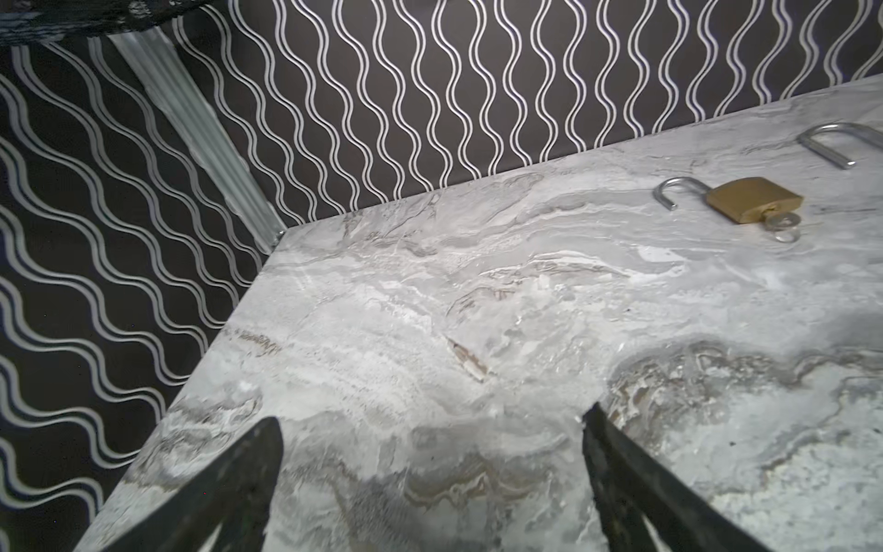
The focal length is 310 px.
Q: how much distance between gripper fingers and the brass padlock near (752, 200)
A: 13 inches
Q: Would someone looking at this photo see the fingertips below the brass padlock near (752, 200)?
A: yes
